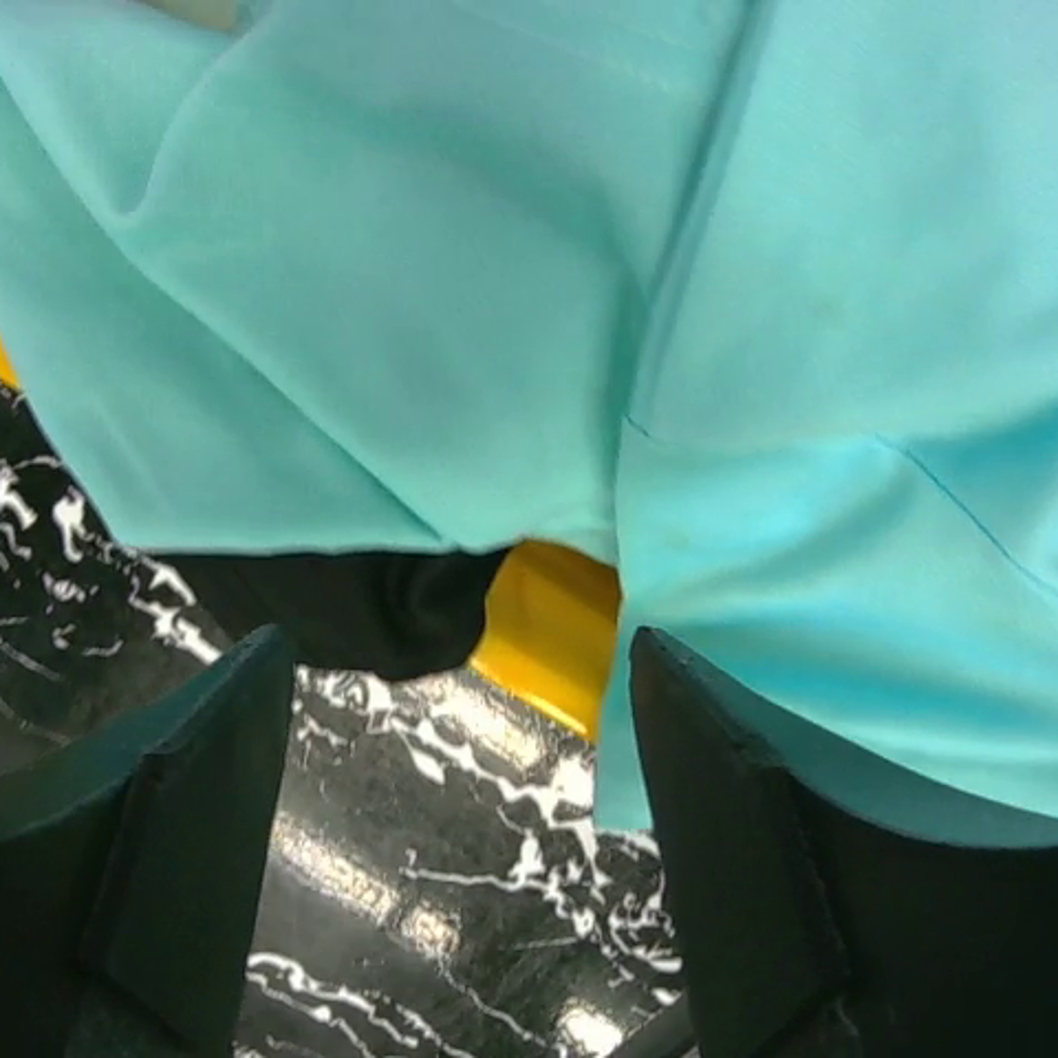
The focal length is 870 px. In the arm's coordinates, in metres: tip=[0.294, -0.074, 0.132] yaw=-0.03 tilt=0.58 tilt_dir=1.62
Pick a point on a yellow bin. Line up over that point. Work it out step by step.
Yellow bin: pixel (545, 651)
Going straight down, the gripper lands at: (471, 561)
Error right in the image ≈ 0.018 m
Error up in the image ≈ -0.029 m
Image right, in the arm's axes = (cos(yaw), sin(yaw)) = (cos(-0.03), sin(-0.03)) = (1.000, -0.030)
Image up, in the arm's axes = (-sin(yaw), cos(yaw)) = (0.030, 1.000)
Move = error right × image right + error up × image up = 0.018 × (1.000, -0.030) + (-0.029) × (0.030, 1.000) = (0.017, -0.030) m
Target = tip + move = (0.294, -0.074) + (0.017, -0.030) = (0.311, -0.104) m
Distance to move = √(0.017² + (-0.030)²) = 0.034 m
Lined up before moving (within 0.02 m)? 0.034 ≥ 0.02, so no
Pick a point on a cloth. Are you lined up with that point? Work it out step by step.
Cloth: pixel (761, 303)
Going straight down, the gripper lands at: (471, 561)
Error right in the image ≈ 0.050 m
Error up in the image ≈ 0.058 m
Image right, in the arm's axes = (cos(yaw), sin(yaw)) = (cos(-0.03), sin(-0.03)) = (1.000, -0.030)
Image up, in the arm's axes = (-sin(yaw), cos(yaw)) = (0.030, 1.000)
Move = error right × image right + error up × image up = 0.050 × (1.000, -0.030) + 0.058 × (0.030, 1.000) = (0.052, 0.057) m
Target = tip + move = (0.294, -0.074) + (0.052, 0.057) = (0.346, -0.017) m
Distance to move = √(0.052² + 0.057²) = 0.077 m
Lined up (within 0.02 m)? 0.077 ≥ 0.02, so no
